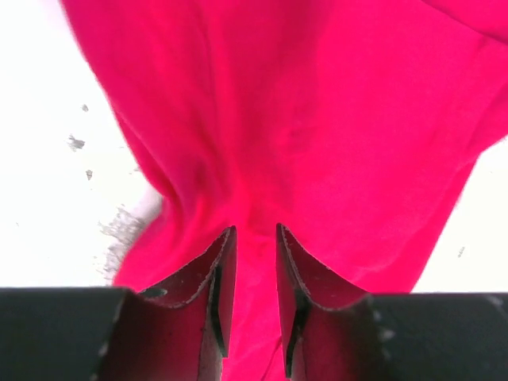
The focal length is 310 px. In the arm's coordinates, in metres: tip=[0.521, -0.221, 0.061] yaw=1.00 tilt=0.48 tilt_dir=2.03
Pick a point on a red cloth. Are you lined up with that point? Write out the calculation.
Red cloth: pixel (334, 119)
Where the gripper would land: (239, 196)
Error right in the picture ~ 0.054 m
Error up in the picture ~ 0.042 m
Picture right, in the arm's axes = (cos(yaw), sin(yaw)) = (cos(1.00), sin(1.00)) = (0.540, 0.841)
Picture up, in the arm's axes = (-sin(yaw), cos(yaw)) = (-0.841, 0.540)
Move = error right * picture right + error up * picture up = 0.054 * (0.540, 0.841) + 0.042 * (-0.841, 0.540) = (-0.006, 0.068) m
Target = tip + move = (0.521, -0.221) + (-0.006, 0.068) = (0.515, -0.153) m
Length of the move = sqrt((-0.006)**2 + 0.068**2) = 0.068 m
Lined up (within 0.02 m)? 0.068 >= 0.02, so no
